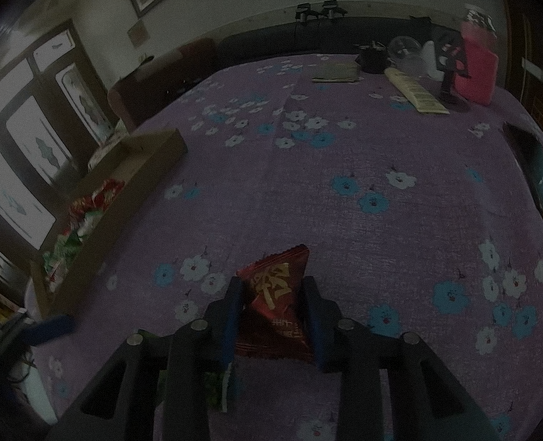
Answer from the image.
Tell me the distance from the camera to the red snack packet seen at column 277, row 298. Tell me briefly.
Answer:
Depth: 9 centimeters.
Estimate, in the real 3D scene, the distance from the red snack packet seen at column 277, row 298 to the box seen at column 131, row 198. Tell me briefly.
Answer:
Looks like 22 centimeters.
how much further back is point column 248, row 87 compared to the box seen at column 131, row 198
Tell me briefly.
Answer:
Looks like 18 centimeters.
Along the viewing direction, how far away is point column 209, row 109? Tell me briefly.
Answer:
Maybe 37 centimeters.
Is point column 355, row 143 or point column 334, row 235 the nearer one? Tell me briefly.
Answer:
Should be point column 334, row 235.
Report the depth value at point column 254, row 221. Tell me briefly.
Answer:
17 centimeters, roughly.
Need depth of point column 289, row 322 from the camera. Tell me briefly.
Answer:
The camera is 9 centimeters from point column 289, row 322.
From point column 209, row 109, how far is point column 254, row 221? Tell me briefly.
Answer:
I'd say 31 centimeters.
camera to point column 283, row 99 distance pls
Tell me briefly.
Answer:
30 centimeters or so.
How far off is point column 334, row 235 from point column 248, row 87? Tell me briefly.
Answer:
My estimate is 40 centimeters.
